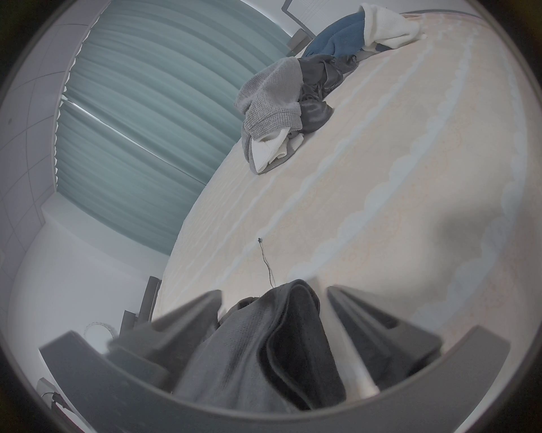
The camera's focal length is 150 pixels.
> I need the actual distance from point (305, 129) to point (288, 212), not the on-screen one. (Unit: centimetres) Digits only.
13.9
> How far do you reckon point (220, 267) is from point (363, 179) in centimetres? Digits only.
23.3
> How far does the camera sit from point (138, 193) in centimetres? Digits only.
143.7
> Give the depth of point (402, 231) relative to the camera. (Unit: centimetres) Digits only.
6.9
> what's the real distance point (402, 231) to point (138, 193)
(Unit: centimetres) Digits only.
222.4
